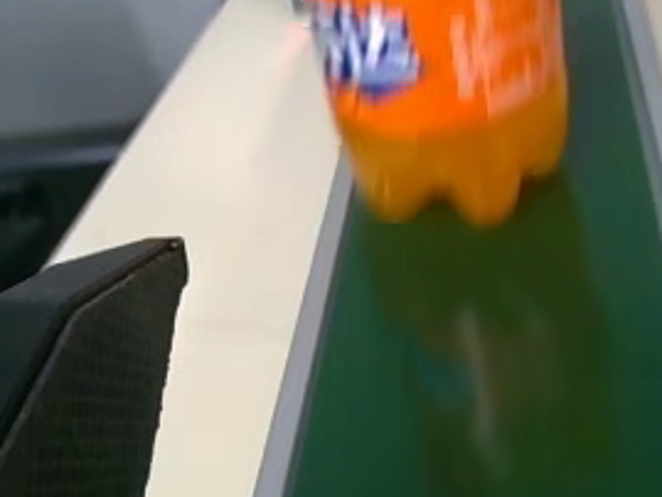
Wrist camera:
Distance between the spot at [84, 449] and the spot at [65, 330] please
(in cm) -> That's roughly 0.9 cm.
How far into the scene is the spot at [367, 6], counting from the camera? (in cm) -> 21.1 cm from the camera.
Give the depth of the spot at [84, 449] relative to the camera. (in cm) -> About 7.6 cm.
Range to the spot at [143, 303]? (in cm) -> It's about 9.2 cm away.
